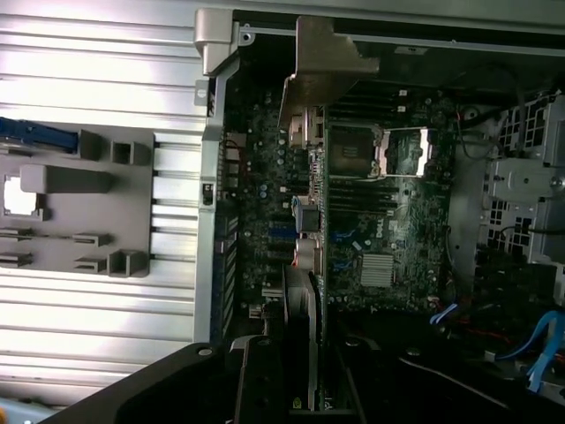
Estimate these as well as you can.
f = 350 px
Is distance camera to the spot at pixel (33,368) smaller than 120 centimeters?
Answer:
yes
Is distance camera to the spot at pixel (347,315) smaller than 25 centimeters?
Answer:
no
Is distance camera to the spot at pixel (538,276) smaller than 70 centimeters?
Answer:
yes
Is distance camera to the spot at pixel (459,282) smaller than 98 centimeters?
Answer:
yes
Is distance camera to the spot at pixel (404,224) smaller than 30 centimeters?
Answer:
no
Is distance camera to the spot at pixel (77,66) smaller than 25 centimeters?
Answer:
no
